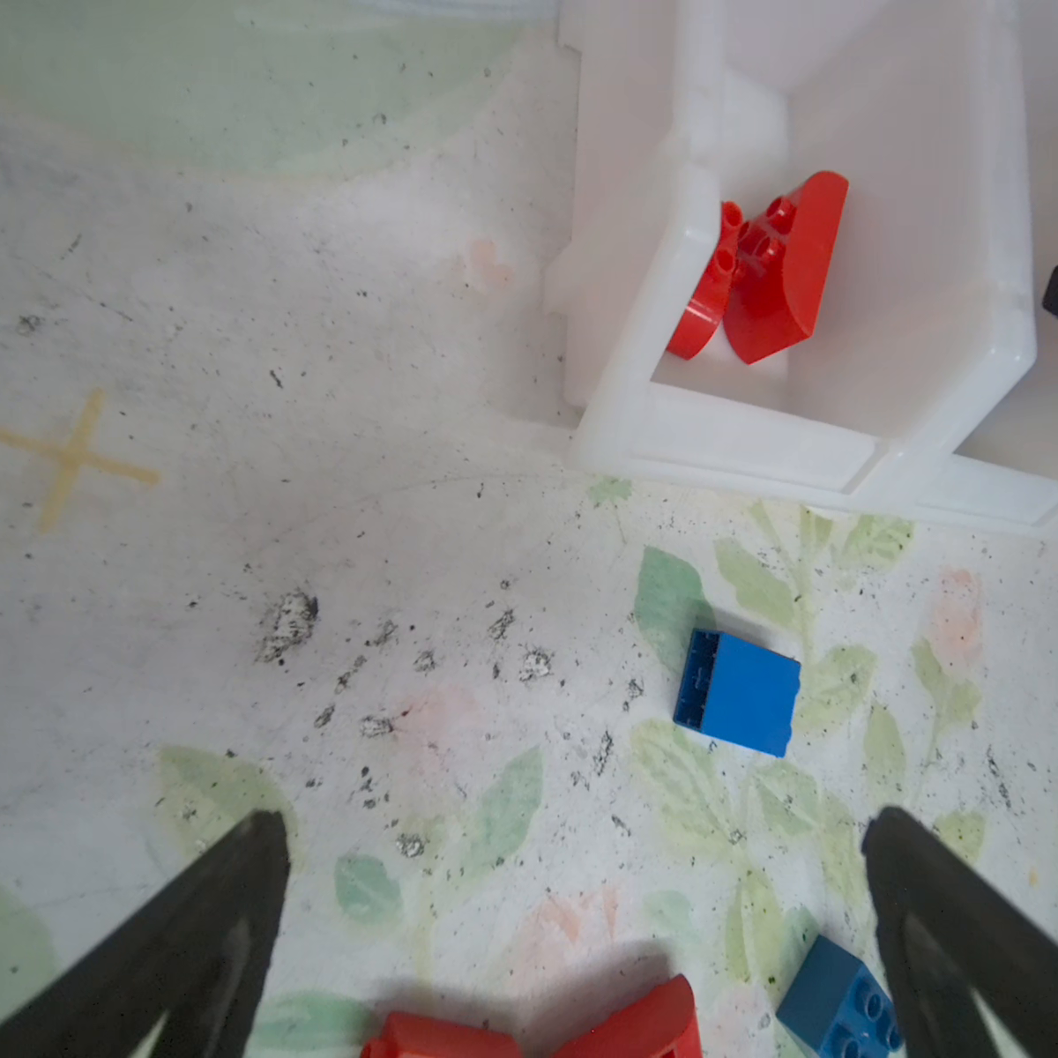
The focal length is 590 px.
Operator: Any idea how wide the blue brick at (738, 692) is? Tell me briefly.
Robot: Close to 0.04 m.
